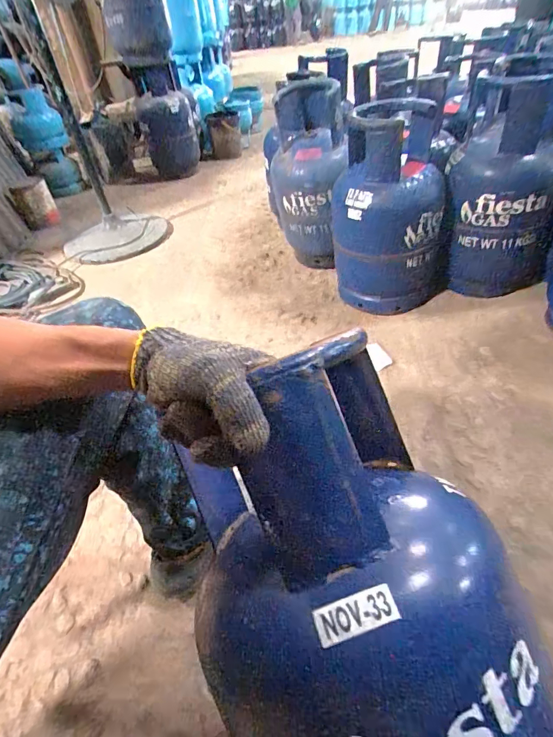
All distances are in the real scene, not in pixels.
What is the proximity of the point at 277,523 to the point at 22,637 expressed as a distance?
0.662 meters

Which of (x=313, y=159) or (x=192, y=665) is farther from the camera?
(x=313, y=159)

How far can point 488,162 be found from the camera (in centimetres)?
104.9

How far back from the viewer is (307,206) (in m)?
1.317

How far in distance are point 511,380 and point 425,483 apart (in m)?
0.786

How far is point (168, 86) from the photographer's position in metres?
2.260

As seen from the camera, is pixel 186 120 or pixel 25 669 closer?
pixel 25 669

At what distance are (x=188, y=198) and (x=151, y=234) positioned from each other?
2.082ft

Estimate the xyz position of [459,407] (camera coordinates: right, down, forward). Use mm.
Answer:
(435, 93, 949)

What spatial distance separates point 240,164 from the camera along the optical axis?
260.0 cm

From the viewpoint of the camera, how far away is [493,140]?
1.024 m

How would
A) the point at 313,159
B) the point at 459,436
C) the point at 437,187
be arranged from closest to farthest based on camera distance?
1. the point at 459,436
2. the point at 437,187
3. the point at 313,159

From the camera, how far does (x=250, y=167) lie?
2.468 m

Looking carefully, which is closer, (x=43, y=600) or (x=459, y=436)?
(x=43, y=600)

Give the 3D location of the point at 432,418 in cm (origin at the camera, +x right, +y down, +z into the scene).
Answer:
(36.4, 11.6, 93.6)

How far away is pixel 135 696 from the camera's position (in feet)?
1.971

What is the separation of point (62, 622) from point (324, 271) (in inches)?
49.19

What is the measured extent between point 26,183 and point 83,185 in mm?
474

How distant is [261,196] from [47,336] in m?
2.012

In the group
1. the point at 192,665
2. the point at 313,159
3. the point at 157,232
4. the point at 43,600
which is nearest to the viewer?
the point at 192,665

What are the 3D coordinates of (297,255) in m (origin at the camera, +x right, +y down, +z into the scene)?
(0.083, -0.450, 1.589)

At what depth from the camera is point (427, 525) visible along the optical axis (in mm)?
352

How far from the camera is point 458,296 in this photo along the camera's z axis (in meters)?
1.275
